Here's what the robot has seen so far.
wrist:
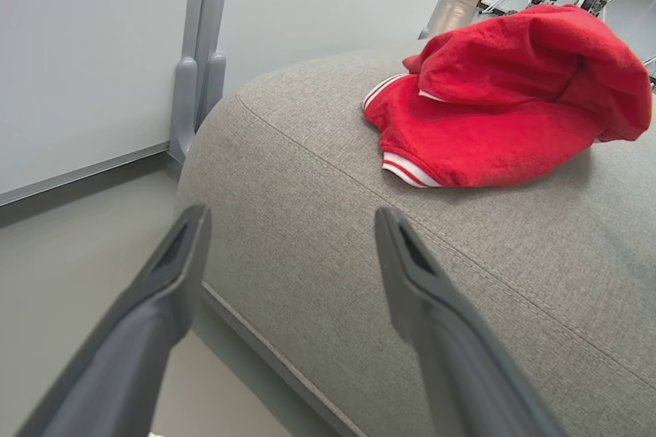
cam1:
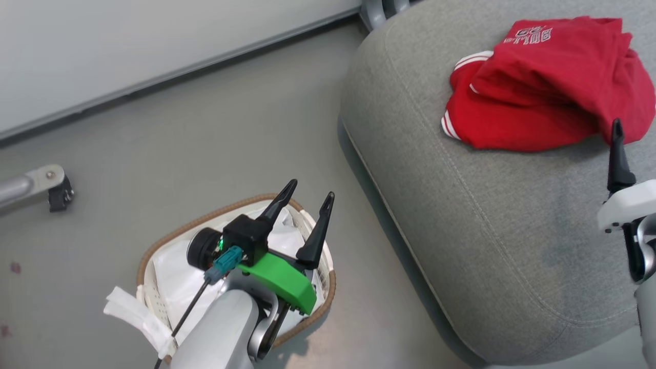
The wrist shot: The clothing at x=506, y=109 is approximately 13.2 centimeters in width.
